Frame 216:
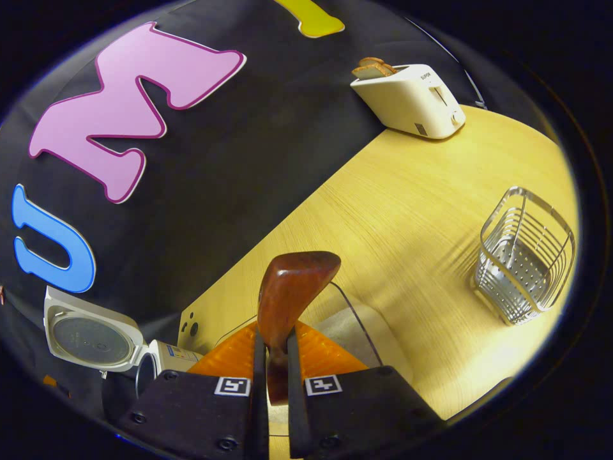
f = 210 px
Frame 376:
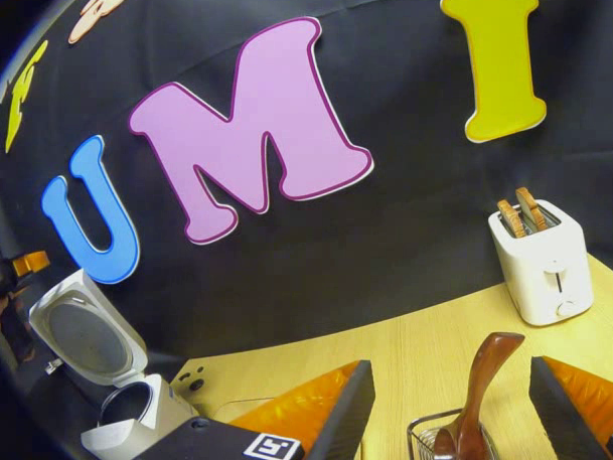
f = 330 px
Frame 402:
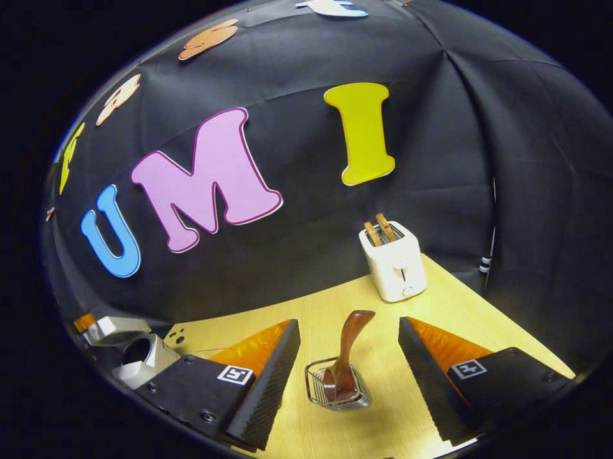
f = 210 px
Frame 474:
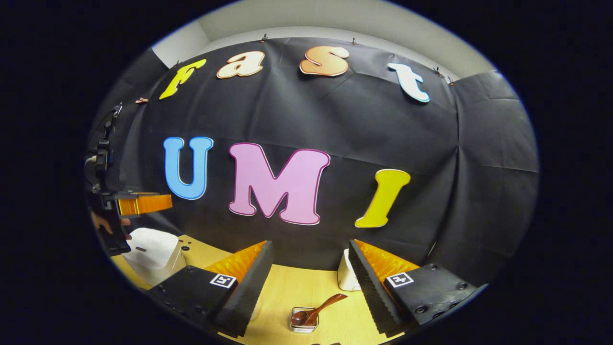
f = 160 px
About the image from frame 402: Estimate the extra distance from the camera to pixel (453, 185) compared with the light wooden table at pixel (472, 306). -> 6.7 in
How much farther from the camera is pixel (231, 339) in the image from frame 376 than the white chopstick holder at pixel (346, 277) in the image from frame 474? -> 11.3 in
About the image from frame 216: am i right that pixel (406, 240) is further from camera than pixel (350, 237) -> no
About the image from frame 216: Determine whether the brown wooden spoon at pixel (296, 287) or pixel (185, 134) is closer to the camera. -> the brown wooden spoon at pixel (296, 287)
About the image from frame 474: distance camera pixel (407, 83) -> 18.2 in
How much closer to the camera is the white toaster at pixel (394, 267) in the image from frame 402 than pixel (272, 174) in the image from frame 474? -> 4.9 in
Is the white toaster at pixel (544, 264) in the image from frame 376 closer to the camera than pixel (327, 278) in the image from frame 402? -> yes
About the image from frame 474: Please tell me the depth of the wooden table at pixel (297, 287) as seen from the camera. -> 18.5 in
